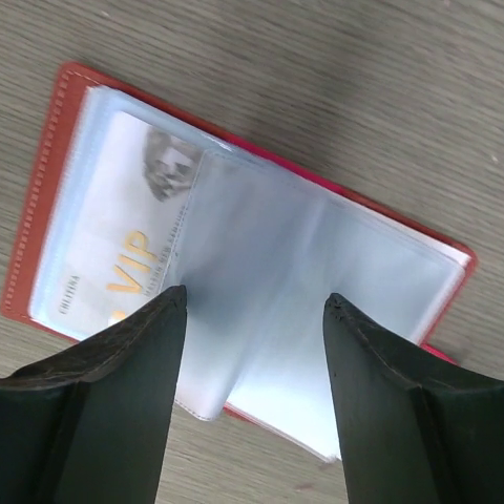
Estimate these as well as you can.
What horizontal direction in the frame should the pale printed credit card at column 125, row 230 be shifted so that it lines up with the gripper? Right
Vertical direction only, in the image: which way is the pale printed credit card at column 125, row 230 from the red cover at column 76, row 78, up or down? Down
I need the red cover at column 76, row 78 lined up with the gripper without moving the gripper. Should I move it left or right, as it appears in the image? Right
